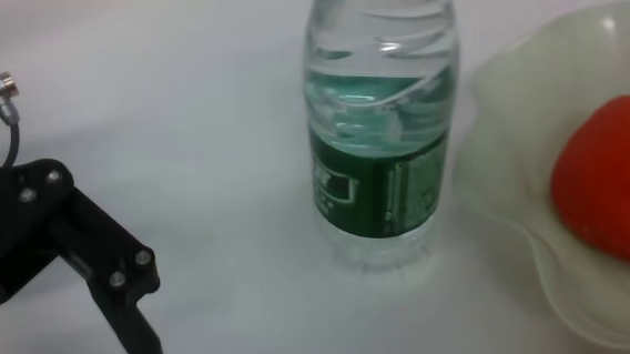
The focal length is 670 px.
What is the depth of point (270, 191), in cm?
35.8
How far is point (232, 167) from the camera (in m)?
0.371
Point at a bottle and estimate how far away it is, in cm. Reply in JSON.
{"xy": [382, 51], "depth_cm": 22.7}
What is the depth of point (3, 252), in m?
0.180
